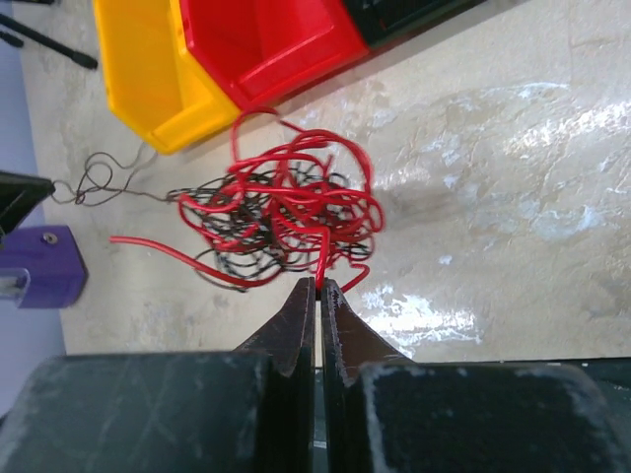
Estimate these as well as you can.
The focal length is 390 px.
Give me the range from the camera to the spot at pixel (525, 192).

about 236 mm

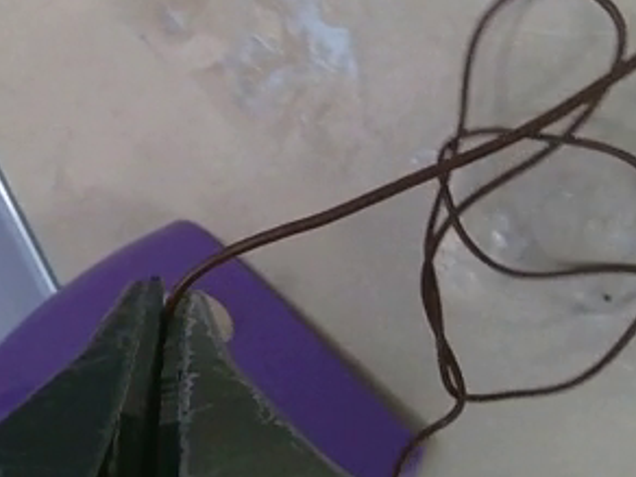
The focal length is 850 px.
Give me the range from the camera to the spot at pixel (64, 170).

about 295 mm

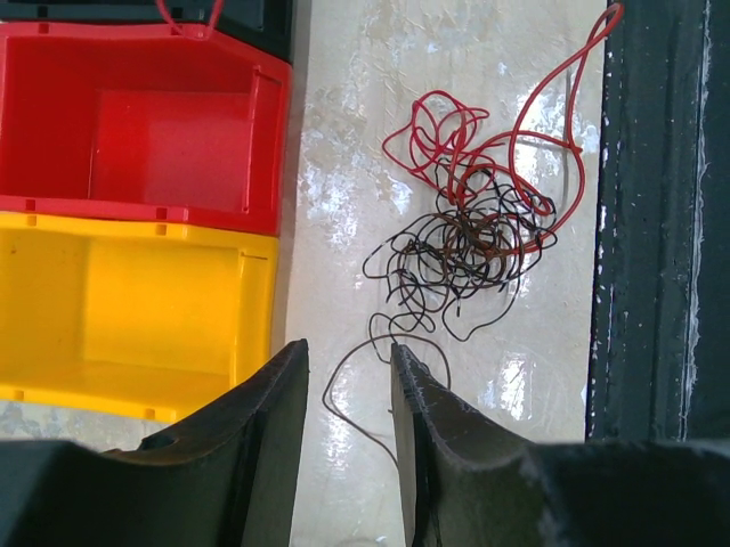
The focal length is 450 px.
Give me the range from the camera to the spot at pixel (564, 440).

about 317 mm

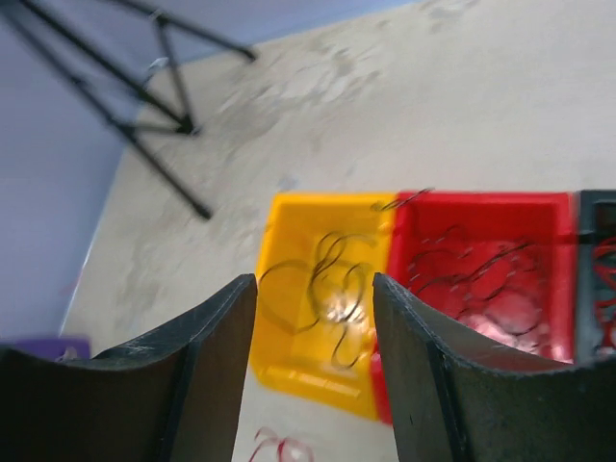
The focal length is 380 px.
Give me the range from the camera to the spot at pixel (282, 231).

about 358 mm

